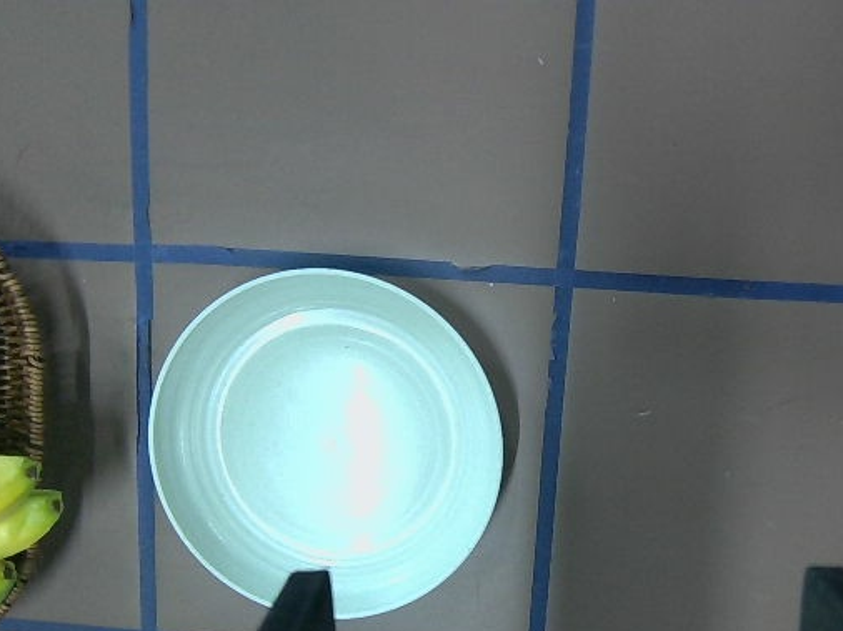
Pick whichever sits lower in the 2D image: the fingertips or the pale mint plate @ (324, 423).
In the 2D image, the fingertips appear lower than the pale mint plate @ (324, 423).
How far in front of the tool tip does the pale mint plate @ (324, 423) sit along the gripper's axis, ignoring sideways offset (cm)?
28.1 cm.
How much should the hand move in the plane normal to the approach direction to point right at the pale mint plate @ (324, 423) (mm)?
Shift 124 mm to the left and 35 mm down.
